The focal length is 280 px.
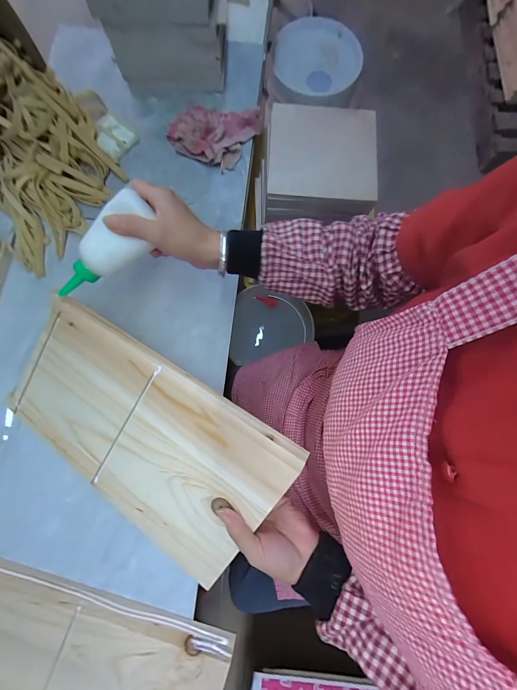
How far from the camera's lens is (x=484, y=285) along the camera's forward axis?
0.538 ft

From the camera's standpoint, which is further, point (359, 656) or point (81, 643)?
point (81, 643)

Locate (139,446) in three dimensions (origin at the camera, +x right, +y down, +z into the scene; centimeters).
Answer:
(-14.8, 12.7, 35.2)

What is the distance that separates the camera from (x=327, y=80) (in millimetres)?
905

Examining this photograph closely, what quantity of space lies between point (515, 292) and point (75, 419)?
45.2cm

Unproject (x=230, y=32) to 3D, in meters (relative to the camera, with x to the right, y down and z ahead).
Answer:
(-0.061, -0.666, 0.603)

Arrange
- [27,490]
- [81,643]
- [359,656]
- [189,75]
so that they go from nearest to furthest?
[359,656], [81,643], [27,490], [189,75]

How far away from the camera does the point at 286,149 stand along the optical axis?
1.853 ft

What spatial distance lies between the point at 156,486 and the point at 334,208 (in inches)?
20.48

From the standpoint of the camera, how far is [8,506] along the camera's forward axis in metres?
0.390

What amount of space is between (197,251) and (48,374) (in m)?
0.253

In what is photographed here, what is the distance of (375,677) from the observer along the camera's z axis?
0.852 feet

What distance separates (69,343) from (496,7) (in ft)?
6.900

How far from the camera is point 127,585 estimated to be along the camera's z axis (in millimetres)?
375

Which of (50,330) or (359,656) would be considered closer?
(359,656)

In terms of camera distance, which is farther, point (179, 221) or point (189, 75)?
point (189, 75)

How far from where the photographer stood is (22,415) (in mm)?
388

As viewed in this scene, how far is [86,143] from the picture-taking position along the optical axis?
0.457 metres

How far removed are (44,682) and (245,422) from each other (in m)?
0.395

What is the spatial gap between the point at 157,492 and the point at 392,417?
11.93 inches

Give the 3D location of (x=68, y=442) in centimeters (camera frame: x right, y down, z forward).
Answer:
(-25.3, 12.9, 37.6)

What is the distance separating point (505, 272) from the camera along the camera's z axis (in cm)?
15.6

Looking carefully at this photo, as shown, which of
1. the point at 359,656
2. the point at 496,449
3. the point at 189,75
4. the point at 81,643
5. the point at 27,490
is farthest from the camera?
the point at 189,75
